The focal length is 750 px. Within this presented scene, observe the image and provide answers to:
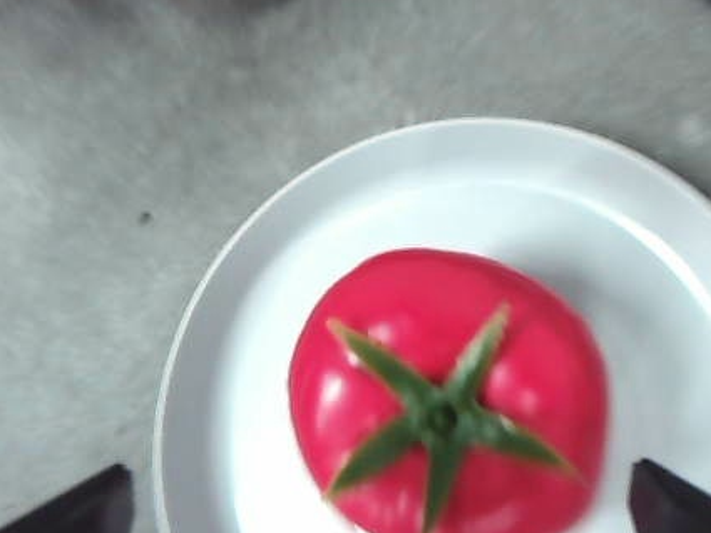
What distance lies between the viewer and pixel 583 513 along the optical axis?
0.168 metres

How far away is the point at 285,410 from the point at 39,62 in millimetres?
185

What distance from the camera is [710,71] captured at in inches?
8.99

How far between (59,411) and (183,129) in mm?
113

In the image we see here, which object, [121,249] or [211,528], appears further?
[121,249]

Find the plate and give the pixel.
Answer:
[703, 308]

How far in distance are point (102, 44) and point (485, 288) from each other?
0.693 ft

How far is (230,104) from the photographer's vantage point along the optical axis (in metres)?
0.283

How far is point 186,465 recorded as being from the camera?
23.8cm

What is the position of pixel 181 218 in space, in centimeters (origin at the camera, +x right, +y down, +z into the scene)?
(-6.3, -1.7, 27.7)

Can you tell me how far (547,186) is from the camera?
0.229 m

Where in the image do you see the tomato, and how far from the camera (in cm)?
[449, 405], 16.5 cm

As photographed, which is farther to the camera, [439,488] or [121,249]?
[121,249]

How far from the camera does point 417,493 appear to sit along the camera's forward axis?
0.541ft

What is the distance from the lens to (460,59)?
0.257 m

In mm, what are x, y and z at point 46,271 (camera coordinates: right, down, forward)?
(-117, 2, 291)

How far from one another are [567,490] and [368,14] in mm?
183

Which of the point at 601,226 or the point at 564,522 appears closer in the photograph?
the point at 564,522

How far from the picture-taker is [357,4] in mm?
276
